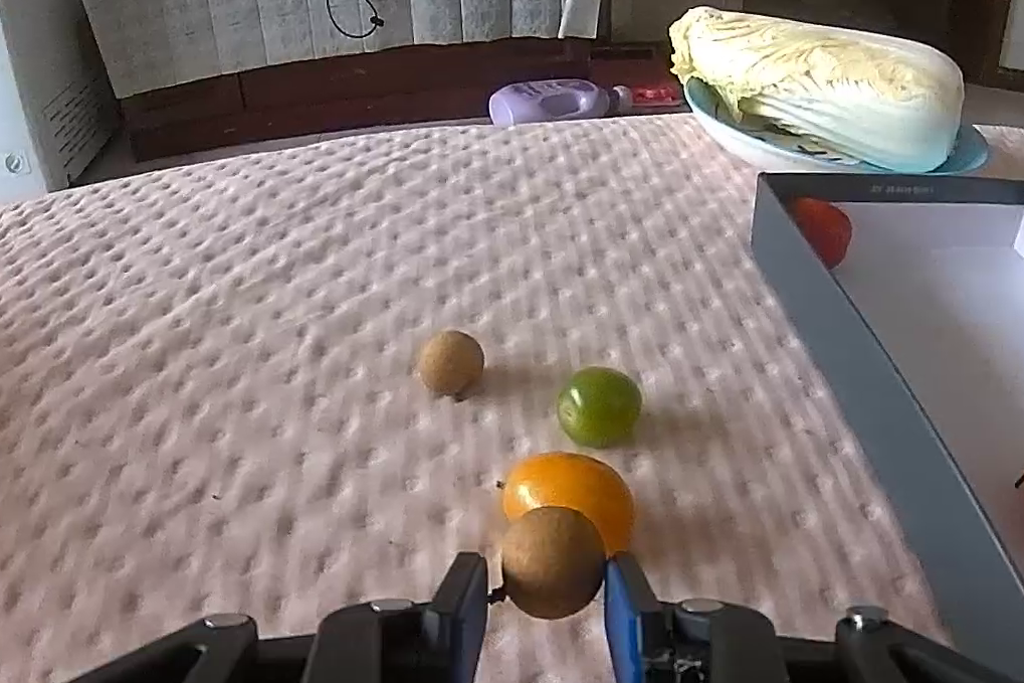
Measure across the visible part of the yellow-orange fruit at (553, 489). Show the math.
True size ≈ 4.0 cm
Edge pixels: (506, 472), (635, 519)
Size in pixels = √((635 - 506)² + (519 - 472)²) = 137 px
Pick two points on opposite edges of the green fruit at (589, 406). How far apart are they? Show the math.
True size ≈ 2.9 cm
Edge pixels: (557, 403), (642, 412)
Size in pixels = √((642 - 557)² + (412 - 403)²) = 85 px
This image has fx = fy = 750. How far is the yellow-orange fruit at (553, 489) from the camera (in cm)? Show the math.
Distance from the camera = focal length · true size / size in pixels = 750 · 4.0 / 137 = 21.9 cm
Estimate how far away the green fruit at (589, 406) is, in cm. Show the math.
Distance from the camera = focal length · true size / size in pixels = 750 · 2.9 / 85 = 25.6 cm
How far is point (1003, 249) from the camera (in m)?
0.36
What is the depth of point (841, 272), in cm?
33.6
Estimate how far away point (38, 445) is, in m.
0.26
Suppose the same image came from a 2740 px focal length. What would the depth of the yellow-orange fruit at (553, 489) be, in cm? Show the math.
Distance from the camera = focal length · true size / size in pixels = 2740 · 4.0 / 137 = 80.0 cm
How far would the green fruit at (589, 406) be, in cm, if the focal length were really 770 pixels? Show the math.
Distance from the camera = focal length · true size / size in pixels = 770 · 2.9 / 85 = 26.3 cm
